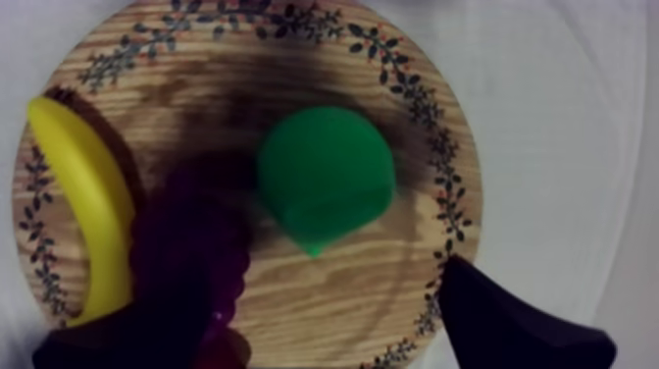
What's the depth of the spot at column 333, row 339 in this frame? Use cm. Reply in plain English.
Looking through the camera, the spot at column 333, row 339 is about 26.2 cm away.
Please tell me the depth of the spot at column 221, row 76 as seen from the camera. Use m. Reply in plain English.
Looking through the camera, the spot at column 221, row 76 is about 0.196 m away.
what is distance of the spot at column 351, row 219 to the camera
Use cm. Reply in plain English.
From the lens, the spot at column 351, row 219 is about 18.3 cm away.
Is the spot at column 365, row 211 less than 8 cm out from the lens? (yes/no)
no
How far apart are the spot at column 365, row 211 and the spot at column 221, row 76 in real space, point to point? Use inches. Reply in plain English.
Measured point to point, the spot at column 365, row 211 and the spot at column 221, row 76 are 4.2 in apart.
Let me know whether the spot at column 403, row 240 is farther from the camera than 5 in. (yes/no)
yes
